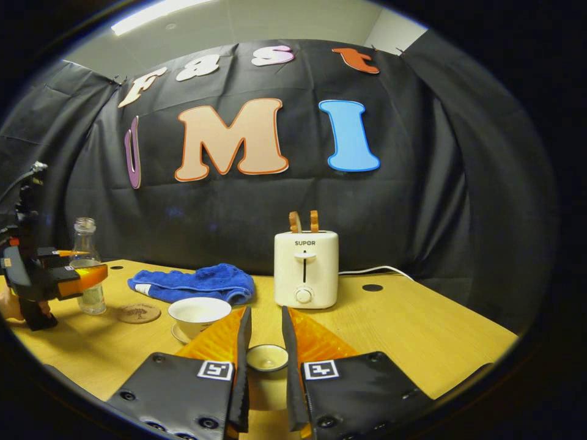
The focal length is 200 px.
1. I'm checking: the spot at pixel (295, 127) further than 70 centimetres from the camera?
No.
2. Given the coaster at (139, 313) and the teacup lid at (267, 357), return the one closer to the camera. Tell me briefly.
The teacup lid is closer to the camera.
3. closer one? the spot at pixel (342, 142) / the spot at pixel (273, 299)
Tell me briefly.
The spot at pixel (273, 299) is in front.
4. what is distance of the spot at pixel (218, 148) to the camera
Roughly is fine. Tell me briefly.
It's about 56 centimetres away.
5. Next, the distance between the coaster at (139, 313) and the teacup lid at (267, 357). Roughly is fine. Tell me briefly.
Close to 34 centimetres.
